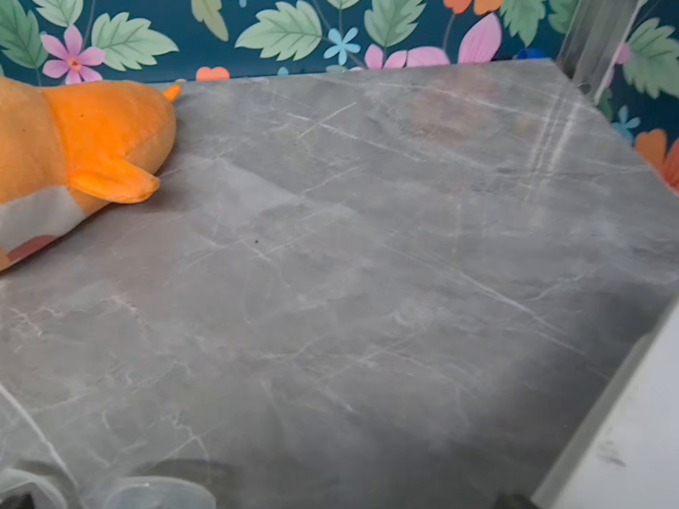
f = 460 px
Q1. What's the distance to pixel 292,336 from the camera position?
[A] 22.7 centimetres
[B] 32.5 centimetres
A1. A

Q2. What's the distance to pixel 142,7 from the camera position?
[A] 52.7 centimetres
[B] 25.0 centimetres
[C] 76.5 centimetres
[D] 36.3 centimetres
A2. D

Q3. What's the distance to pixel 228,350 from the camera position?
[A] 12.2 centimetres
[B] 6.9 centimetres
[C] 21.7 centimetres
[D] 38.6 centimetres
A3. C

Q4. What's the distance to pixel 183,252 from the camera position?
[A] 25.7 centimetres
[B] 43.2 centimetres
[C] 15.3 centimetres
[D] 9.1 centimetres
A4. A

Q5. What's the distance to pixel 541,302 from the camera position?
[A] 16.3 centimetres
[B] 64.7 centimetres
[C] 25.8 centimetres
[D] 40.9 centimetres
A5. C

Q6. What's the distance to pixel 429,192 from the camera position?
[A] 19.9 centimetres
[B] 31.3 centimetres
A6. B

